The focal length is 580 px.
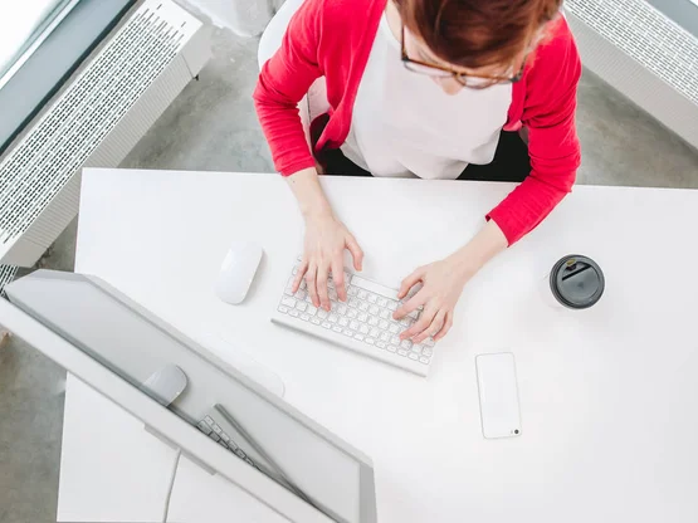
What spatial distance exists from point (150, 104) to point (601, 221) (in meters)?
1.16

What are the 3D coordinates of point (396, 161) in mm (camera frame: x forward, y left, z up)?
(1042, -86, 179)

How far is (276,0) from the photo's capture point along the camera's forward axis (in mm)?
1719

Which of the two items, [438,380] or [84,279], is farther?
[438,380]

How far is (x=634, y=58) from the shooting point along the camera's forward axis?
150cm

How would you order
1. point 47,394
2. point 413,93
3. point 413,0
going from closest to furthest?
point 413,0 → point 413,93 → point 47,394

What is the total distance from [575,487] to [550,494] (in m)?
0.04

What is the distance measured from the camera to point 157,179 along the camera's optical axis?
1002 millimetres

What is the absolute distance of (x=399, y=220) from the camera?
3.26ft

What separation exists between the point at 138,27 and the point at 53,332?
1080mm

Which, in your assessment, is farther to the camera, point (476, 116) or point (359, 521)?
point (476, 116)

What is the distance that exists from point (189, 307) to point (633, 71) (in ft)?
4.30

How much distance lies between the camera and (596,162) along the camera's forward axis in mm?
1766

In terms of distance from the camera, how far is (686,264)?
986mm

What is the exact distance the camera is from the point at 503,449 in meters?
0.91

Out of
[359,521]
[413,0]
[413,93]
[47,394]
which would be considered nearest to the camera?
[413,0]

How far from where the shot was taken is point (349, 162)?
118 cm

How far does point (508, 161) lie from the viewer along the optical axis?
1159 mm

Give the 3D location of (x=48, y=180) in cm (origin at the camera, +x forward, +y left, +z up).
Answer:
(140, 72, 19)

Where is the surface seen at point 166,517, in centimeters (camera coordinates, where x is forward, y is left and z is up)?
(82, 25, -36)

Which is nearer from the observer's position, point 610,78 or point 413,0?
point 413,0

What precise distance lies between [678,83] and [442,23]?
122 centimetres

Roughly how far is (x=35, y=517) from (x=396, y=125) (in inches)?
53.8
